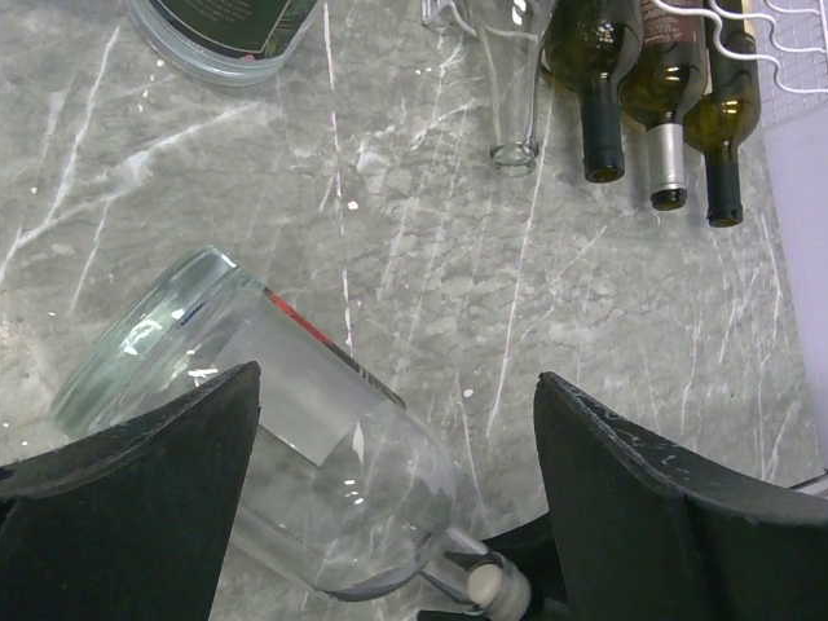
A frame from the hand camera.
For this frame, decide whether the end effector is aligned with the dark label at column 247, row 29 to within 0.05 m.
No.

